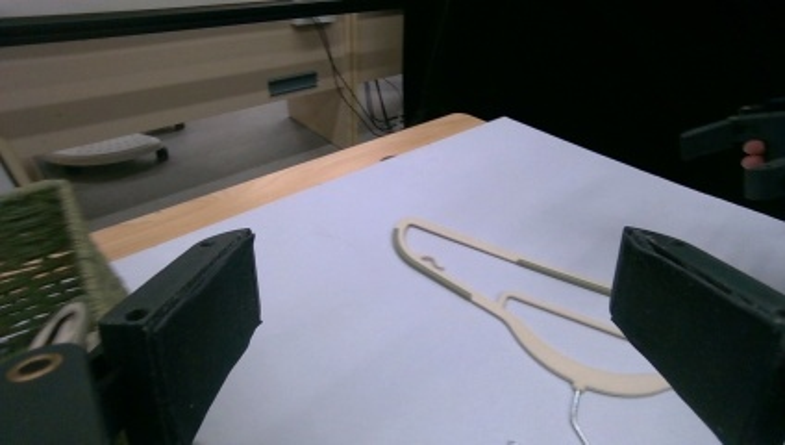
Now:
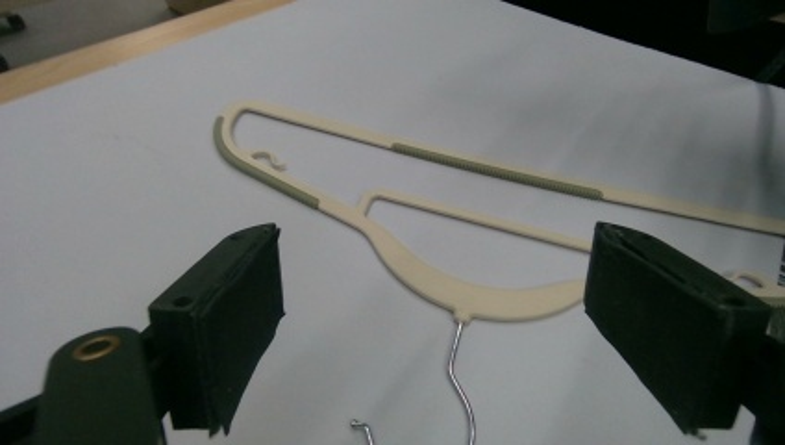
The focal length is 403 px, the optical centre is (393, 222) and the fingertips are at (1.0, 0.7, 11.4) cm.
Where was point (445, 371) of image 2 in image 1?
[569, 422]
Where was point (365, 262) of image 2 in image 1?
[507, 341]
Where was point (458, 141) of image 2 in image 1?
[565, 262]
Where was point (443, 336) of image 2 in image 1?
[566, 399]
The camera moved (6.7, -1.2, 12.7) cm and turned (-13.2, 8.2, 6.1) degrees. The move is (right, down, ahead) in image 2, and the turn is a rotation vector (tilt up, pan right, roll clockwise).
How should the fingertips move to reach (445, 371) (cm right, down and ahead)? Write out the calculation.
In image 1: (569, 422)
Lens distortion: small
Without the rotation = (569, 422) rotated by (13.2, -8.2, -6.1) degrees = (507, 296)
Shift in y = 296 − 371 = -75 px
Pixels from centre = 296 − 222 = 74 px
Depth = (focal length × move down − pixels from centre × move ahead) / shift = (403 × (-1.2) − 74 × 12.7) / (-75) = (-483.6 − 939.8) / (-75) = -1423.4 / (-75) = 19.0 cm
Right of the camera = (x − centre x) × depth / focal length = (445 − 393) × 19.0 / 403 = 2.5 cm
Down from the camera = (y − centre y) × depth / focal length = (371 − 222) × 19.0 / 403 = 7.0 cm
Offset = (right, down, depth) − fingertips = (2.5, 7.0, 19.0) − (1.0, 0.7, 11.4) = (1.5, 6.3, 7.6) cm
Would the fingertips close on that exact spot? no
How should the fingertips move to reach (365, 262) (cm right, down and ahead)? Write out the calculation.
In image 1: (507, 341)
Lens distortion: small
Without the rotation = (507, 341) rotated by (13.2, -8.2, -6.1) degrees = (450, 234)
Shift in x = 450 − 365 = 85 px
Pixels from centre = 450 − 393 = 57 px
Depth = (focal length × move right − pixels from centre × move ahead) / shift = (403 × 6.7 − 57 × 12.7) / 85 = (2700.1 − 723.9) / 85 = 1976.2 / 85 = 23.2 cm
Right of the camera = (x − centre x) × depth / focal length = (365 − 393) × 23.2 / 403 = -1.6 cm
Down from the camera = (y − centre y) × depth / focal length = (262 − 222) × 23.2 / 403 = 2.3 cm
Offset = (right, down, depth) − fingertips = (-1.6, 2.3, 23.2) − (1.0, 0.7, 11.4) = (-2.6, 1.6, 11.8) cm
Would the fingertips close on that exact spot? no
